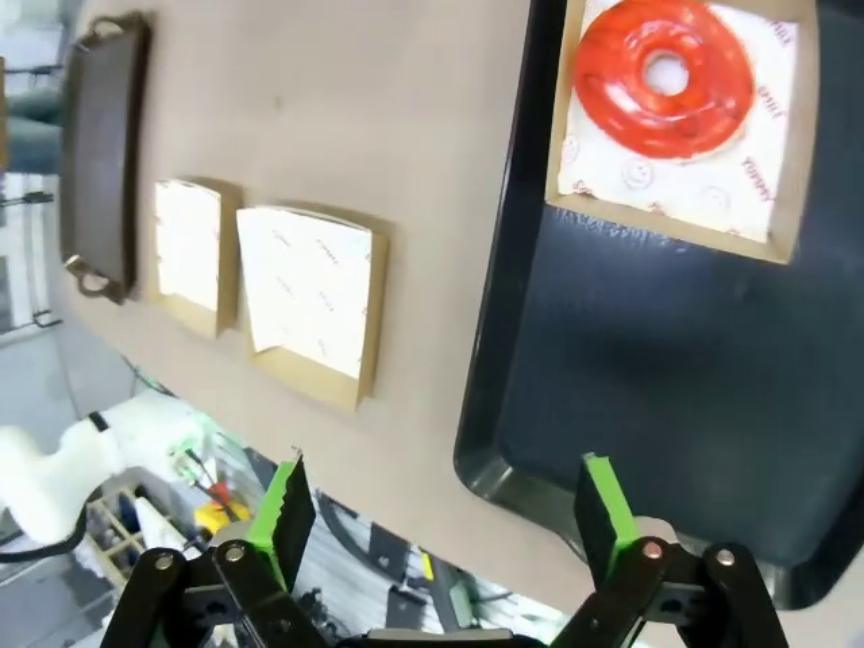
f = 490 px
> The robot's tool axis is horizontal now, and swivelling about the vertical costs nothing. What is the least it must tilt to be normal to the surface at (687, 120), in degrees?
87 deg
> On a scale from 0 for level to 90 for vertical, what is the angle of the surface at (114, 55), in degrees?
1 deg
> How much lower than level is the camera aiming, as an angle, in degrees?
57 deg
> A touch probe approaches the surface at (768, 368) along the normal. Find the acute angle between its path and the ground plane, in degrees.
89 deg
